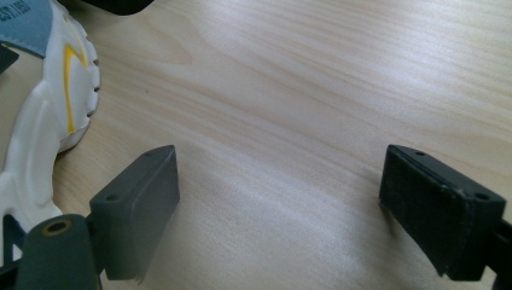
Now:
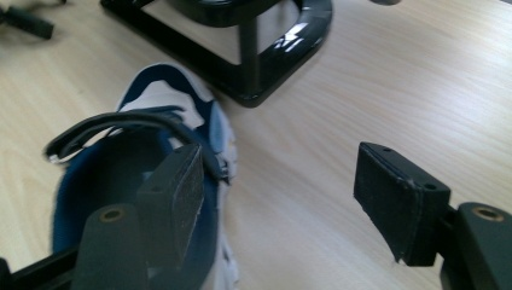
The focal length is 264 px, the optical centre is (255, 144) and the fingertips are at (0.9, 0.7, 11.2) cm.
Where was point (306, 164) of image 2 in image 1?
[219, 76]
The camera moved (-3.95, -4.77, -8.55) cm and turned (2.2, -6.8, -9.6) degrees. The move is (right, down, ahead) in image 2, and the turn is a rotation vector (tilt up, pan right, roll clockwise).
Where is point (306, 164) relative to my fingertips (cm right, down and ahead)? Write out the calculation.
In image 1: (219, 76)
Lens distortion: small
Corrected for the turn = (219, 76) rotated by (-2.2, 6.8, 9.6) degrees = (261, 85)
Shift in y = 85 - 164 = -79 px
Pixels from centre = 85 - 144 = -59 px
Depth = (focal length * move down - pixels from centre * move ahead) / shift = (264 * (-4.77) - (-59) * (-8.55)) / (-79) = (-1259.28 - 504.45) / (-79) = -1763.73 / (-79) = 22.3 cm
Right of the camera = (x - centre x) * depth / focal length = (306 - 255) * 22.3 / 264 = 4.3 cm
Down from the camera = (y - centre y) * depth / focal length = (164 - 144) * 22.3 / 264 = 1.7 cm
From the fingertips = (right, down, depth) - fingertips = (4.3, 1.7, 22.3) - (0.9, 0.7, 11.2) = (3.4, 1.0, 11.1) cm
Between the fingers? no
